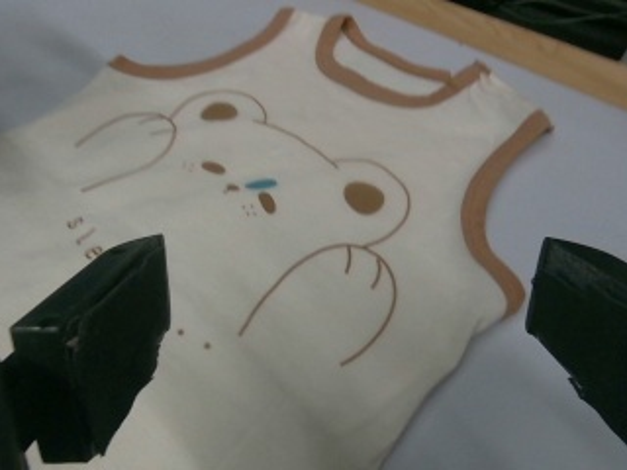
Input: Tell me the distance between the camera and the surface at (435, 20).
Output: about 38.0 cm
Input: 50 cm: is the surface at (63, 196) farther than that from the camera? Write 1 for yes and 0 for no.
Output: 0
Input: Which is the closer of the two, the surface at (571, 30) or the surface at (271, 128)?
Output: the surface at (271, 128)
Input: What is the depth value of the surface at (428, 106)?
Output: about 26.6 cm
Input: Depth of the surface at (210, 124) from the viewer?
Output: about 25.5 cm
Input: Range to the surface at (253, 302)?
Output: about 18.2 cm
